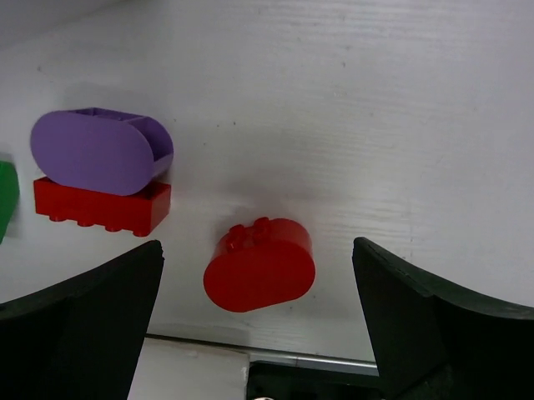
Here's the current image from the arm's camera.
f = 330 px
### Sideways, where's the metal strip at column 275, row 359 compared to the fingertips? Use mm.
right by 10

